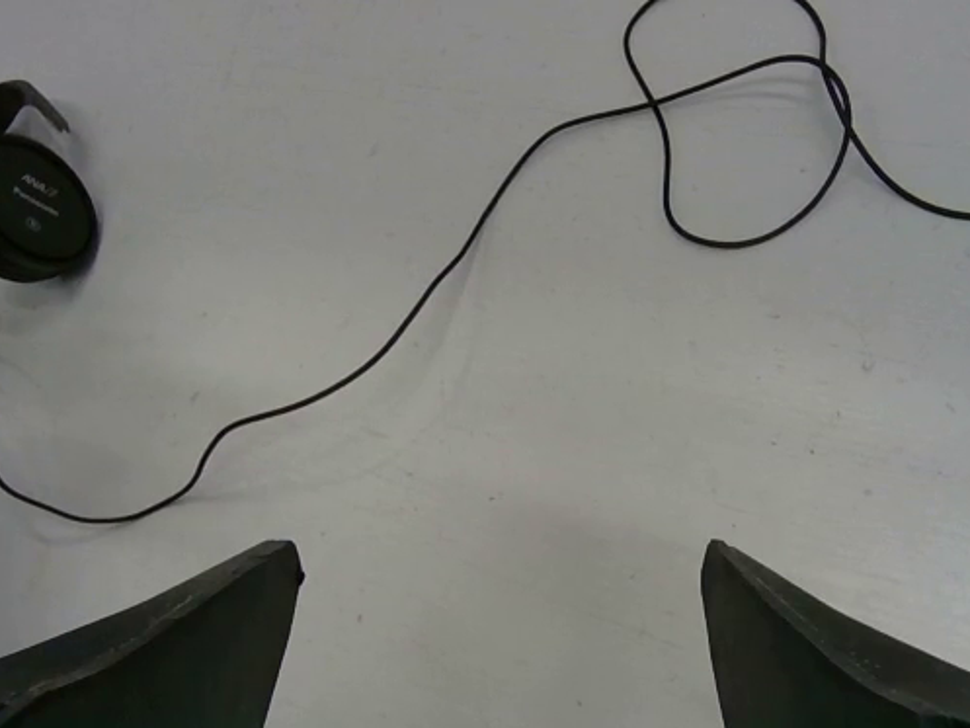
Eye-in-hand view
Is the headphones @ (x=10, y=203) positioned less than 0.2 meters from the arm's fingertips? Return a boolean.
False
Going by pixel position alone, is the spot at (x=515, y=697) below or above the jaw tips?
Below
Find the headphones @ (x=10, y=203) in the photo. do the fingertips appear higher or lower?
Lower
